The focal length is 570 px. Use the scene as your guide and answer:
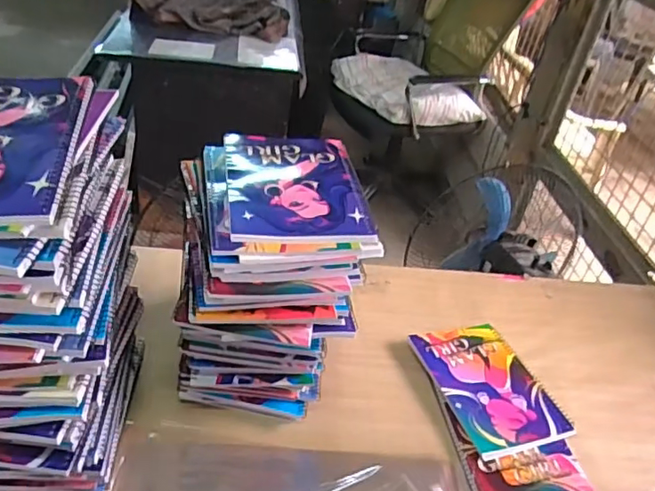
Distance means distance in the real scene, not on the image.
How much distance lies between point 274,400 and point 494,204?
0.834 m

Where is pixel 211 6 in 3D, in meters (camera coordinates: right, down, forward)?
(-0.546, -1.122, 2.622)

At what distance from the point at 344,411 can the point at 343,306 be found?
20.4cm

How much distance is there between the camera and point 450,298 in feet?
3.261

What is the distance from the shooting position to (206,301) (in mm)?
567

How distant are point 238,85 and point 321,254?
5.694ft

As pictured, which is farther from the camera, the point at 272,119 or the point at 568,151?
the point at 272,119

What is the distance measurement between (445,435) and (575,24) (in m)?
1.772

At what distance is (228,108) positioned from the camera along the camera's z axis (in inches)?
86.08

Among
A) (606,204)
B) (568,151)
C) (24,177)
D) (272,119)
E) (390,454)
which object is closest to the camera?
(24,177)

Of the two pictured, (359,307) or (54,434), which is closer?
(54,434)

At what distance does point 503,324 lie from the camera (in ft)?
3.086

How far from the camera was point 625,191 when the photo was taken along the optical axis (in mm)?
1704

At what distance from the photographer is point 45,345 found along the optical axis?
410mm

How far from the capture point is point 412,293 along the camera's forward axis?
3.215ft

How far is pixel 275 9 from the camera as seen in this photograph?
8.747 ft

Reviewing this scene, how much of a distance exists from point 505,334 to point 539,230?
58.38 inches

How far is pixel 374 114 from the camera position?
2.779 meters

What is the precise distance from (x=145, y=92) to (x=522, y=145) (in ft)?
5.108

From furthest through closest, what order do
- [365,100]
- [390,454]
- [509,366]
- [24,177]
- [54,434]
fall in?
1. [365,100]
2. [509,366]
3. [390,454]
4. [54,434]
5. [24,177]

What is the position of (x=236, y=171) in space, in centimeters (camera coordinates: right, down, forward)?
(-10.4, -8.4, 63.4)

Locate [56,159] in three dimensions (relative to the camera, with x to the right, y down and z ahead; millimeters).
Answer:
(-197, -63, 399)
